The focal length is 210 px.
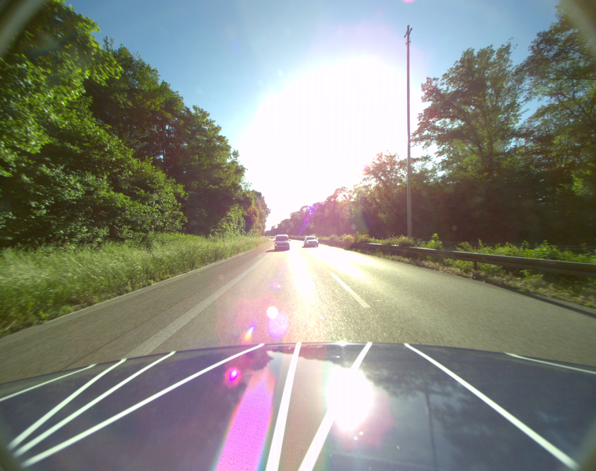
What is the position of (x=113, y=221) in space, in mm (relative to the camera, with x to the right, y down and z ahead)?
(-9206, -820, 10374)

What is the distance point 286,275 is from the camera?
8.93 m

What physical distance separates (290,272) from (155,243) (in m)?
8.52

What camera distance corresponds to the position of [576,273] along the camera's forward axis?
456 centimetres

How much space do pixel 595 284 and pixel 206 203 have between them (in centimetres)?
2631

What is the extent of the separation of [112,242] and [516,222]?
116 feet

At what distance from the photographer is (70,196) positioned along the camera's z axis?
778 cm

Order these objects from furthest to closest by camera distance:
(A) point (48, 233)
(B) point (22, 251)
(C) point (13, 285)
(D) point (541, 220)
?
1. (D) point (541, 220)
2. (A) point (48, 233)
3. (B) point (22, 251)
4. (C) point (13, 285)

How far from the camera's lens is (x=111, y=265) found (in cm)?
639

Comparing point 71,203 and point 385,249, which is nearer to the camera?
point 71,203

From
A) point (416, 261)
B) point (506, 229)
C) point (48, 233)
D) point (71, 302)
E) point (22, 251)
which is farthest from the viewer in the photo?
point (506, 229)

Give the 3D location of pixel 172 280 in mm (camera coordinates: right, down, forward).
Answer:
(-5316, 1765, 8762)

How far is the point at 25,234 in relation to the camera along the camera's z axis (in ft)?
22.6

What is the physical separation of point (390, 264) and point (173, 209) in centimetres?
1547

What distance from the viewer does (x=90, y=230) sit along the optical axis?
8.95m

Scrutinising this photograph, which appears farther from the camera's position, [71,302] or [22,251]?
[22,251]

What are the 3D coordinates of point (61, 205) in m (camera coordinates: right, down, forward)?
(-9.18, -1.25, 8.06)

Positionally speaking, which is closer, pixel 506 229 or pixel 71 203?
pixel 71 203

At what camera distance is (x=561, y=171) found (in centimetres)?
2272

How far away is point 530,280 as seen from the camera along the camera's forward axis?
611 cm

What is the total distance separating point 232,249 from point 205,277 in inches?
409

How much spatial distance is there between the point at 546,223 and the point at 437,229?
13347mm

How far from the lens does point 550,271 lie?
5006 millimetres
